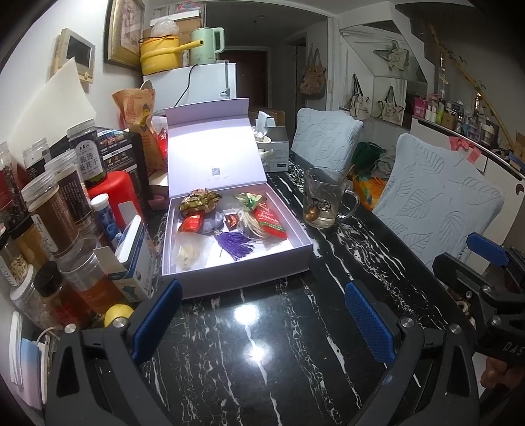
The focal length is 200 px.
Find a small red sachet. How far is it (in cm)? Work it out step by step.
Location: (266, 219)
Endpoints: (256, 206), (283, 239)
Size in the image = √((283 - 256)² + (239 - 206)²) = 43 px
Actual size ≈ 8.7 cm
Depth = focal length · actual size / size in the image = 200 · 8.7 / 43 = 40.5 cm
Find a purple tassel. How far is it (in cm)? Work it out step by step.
Location: (234, 243)
Endpoints: (225, 251), (242, 233)
Size in the image = √((242 - 225)² + (251 - 233)²) = 25 px
Actual size ≈ 4.8 cm
Depth = focal length · actual size / size in the image = 200 · 4.8 / 25 = 38.4 cm
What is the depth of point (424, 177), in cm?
49.0
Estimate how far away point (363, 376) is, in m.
0.169
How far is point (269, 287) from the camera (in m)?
0.297
